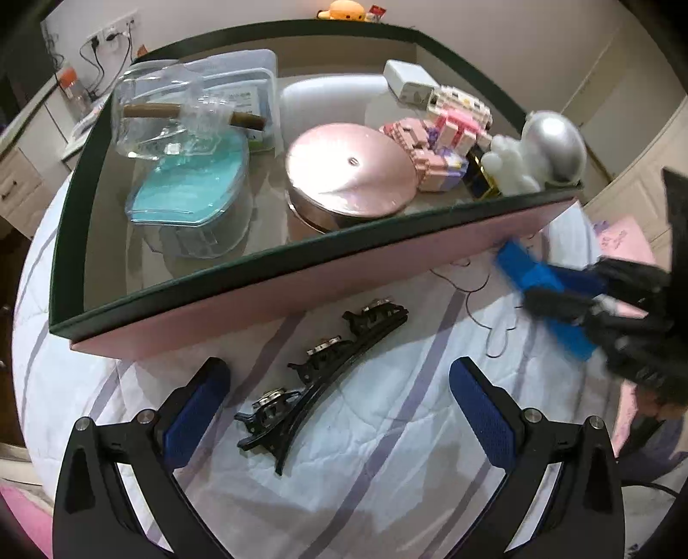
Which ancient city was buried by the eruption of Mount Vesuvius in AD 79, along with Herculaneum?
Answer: Pompeii
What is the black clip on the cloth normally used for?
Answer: It is normally used to hold hair in place.
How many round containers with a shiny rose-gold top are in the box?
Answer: There is one round container with a shiny rose-gold top.
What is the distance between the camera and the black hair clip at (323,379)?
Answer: About 4.1 inches
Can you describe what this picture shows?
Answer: A gripper with blue pads is over a black hair clip on a striped white cloth, next to an open box holding clear containers and small trinkets, with another gripper at the right.
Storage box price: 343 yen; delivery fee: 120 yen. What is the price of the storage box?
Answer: The storage box costs 343 yen.
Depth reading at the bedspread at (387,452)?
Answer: About 4.0 inches
